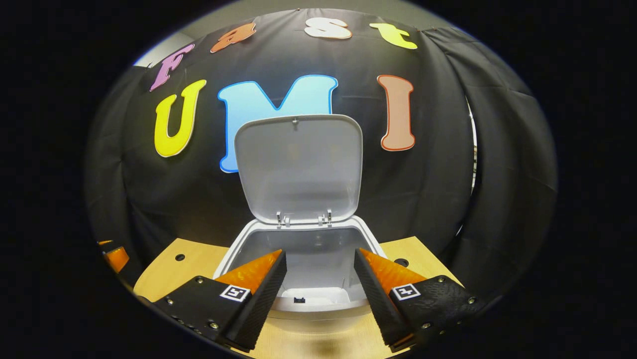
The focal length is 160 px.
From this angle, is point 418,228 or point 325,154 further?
point 418,228

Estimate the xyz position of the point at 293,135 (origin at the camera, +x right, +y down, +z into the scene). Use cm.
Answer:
(-3.4, -7.4, 20.4)

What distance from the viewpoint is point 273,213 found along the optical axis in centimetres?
25.9

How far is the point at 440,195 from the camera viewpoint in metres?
0.47

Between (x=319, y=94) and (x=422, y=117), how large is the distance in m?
0.36

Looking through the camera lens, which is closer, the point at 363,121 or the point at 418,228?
the point at 363,121

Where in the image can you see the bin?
[303, 304]

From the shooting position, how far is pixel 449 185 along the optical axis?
45.2 cm

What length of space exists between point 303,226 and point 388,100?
18.20 inches

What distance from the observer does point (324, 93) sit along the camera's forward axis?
0.37 m

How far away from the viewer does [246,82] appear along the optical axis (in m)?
0.34

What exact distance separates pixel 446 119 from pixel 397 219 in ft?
1.54

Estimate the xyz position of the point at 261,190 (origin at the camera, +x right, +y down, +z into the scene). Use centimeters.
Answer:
(-9.1, 1.1, 23.9)

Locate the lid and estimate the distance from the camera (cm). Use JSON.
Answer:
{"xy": [299, 167], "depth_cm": 22.5}

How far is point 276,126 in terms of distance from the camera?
0.647 ft

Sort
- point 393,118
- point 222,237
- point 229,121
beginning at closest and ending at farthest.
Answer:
point 229,121
point 393,118
point 222,237

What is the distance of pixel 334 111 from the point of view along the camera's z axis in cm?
38.9

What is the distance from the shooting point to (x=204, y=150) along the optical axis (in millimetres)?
383

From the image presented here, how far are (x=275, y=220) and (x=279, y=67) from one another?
472mm
